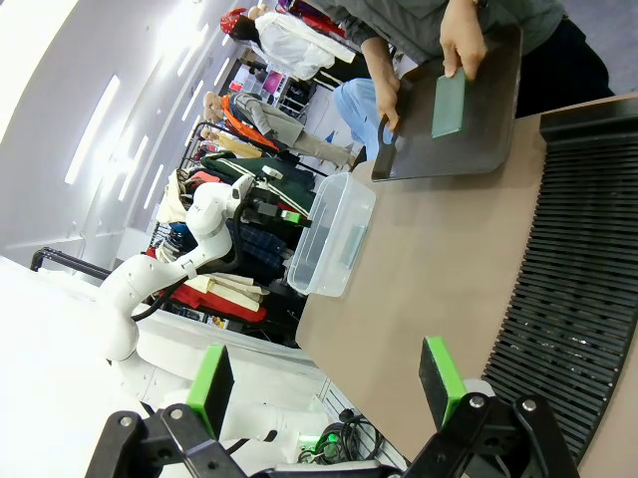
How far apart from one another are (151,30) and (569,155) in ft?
13.057

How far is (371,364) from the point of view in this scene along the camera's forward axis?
0.690 meters

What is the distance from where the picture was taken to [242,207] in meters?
0.913

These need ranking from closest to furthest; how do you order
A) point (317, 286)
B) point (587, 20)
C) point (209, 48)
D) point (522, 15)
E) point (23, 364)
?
point (522, 15) → point (317, 286) → point (23, 364) → point (587, 20) → point (209, 48)

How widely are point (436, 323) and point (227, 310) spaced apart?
5.037ft

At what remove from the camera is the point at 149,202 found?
494.2 centimetres

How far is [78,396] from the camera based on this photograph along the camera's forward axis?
113.8 centimetres

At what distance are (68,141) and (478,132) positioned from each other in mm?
3342

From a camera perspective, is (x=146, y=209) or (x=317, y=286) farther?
(x=146, y=209)

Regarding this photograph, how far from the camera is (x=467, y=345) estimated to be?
489 millimetres

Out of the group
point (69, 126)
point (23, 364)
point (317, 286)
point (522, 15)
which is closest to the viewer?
point (522, 15)

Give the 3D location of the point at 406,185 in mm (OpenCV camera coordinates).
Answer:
(202, -141, 819)

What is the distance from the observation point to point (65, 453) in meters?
0.928

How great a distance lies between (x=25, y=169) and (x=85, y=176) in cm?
94.2

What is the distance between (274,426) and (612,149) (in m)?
0.972

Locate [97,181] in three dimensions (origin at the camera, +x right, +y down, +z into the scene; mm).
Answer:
(-2397, -694, 3338)

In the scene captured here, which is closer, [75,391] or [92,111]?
[75,391]

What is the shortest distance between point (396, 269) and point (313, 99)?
5.413 m

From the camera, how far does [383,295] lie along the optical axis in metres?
0.744

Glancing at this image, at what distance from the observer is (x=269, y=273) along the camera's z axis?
1.977 metres

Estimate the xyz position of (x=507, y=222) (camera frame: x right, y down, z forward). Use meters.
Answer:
(0.285, -0.036, 0.495)

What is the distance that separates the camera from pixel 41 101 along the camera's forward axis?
201.5cm
